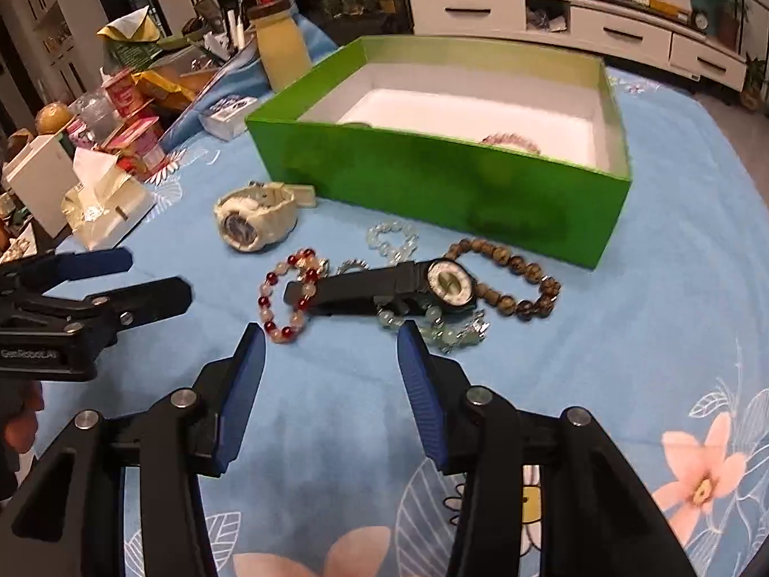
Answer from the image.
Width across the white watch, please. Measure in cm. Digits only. 8.3
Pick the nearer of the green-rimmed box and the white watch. green-rimmed box
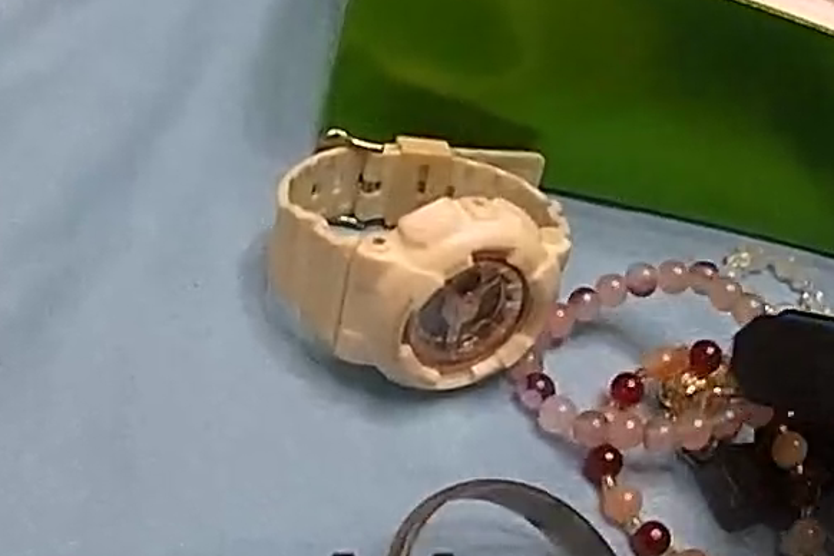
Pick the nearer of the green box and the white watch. white watch
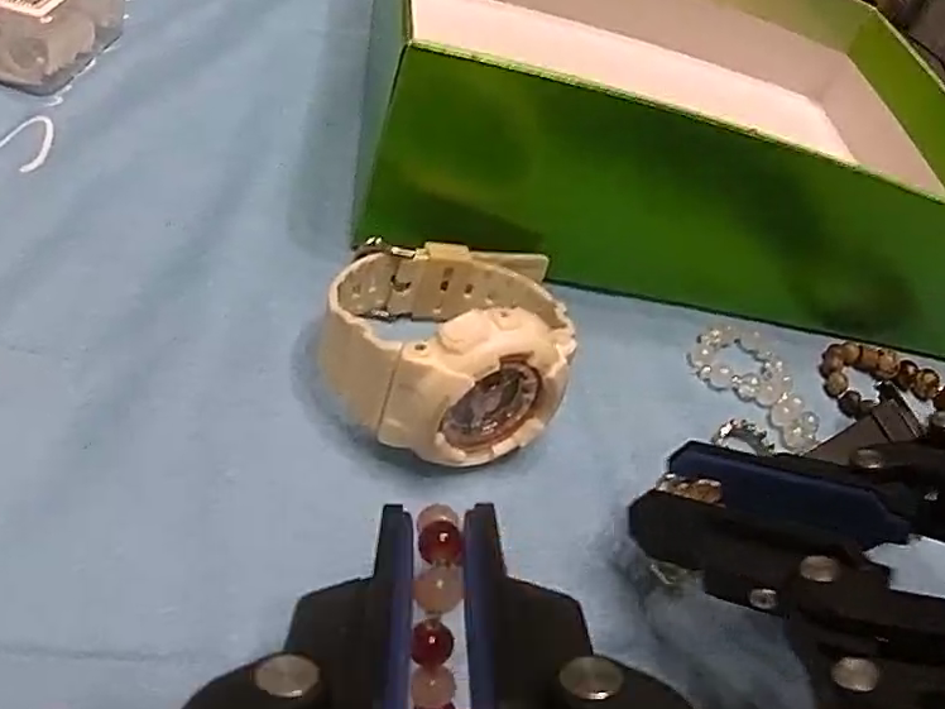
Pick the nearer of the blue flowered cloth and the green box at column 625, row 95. blue flowered cloth
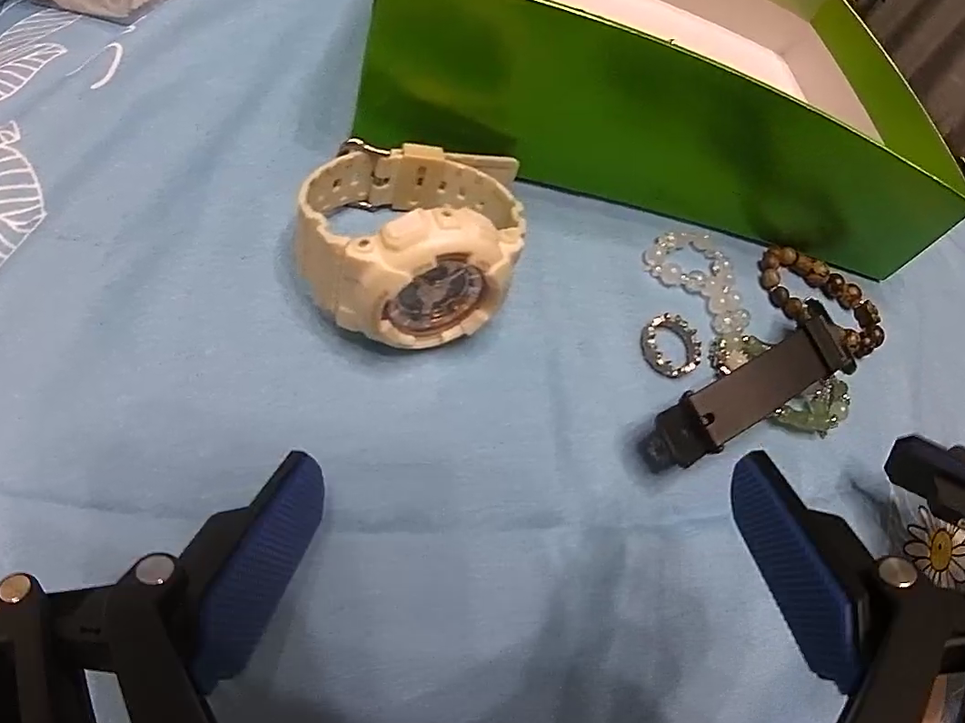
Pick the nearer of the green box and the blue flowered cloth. blue flowered cloth
